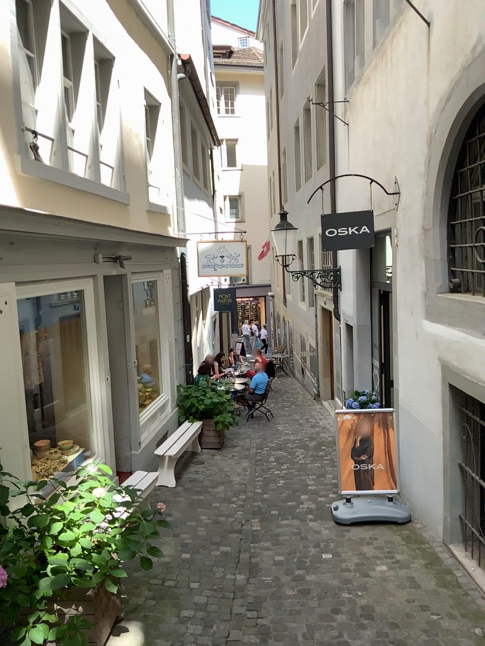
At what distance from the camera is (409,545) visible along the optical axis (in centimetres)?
489

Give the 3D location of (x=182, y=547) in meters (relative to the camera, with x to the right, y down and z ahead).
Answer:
(-0.57, 2.09, 4.97)

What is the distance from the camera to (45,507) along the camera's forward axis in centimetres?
342

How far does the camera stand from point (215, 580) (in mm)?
4410

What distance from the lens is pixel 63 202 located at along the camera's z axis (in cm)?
472

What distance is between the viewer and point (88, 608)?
11.3 ft

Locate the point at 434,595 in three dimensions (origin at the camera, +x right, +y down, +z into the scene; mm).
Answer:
(1438, 2068, 4055)

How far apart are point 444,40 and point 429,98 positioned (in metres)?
0.42

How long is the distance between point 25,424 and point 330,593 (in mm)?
2684

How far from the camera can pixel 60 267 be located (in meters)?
4.73

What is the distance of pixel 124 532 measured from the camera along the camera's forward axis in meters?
3.79

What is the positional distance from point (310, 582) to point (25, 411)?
2.63 m

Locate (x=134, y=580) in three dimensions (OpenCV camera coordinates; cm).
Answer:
(-88, 209, 434)

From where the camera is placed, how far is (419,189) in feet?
15.6

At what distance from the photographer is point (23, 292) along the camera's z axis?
422cm
